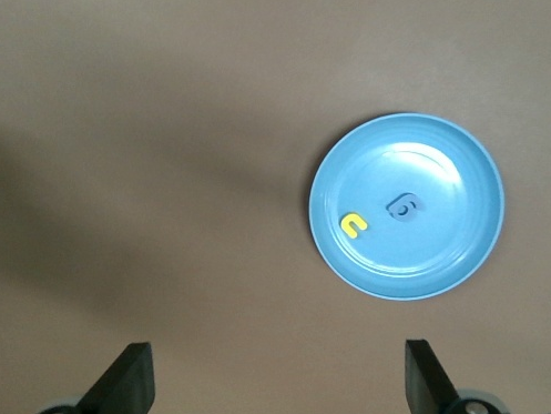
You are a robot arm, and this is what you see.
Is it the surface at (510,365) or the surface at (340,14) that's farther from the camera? the surface at (510,365)
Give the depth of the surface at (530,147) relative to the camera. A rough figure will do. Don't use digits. four hundred twenty-one millimetres
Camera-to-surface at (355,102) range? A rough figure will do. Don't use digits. four hundred thirty-five millimetres
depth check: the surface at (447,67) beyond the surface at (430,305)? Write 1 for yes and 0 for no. 0
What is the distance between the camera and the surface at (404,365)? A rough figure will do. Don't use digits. five hundred millimetres
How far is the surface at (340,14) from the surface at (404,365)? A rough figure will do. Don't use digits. three hundred ninety-seven millimetres
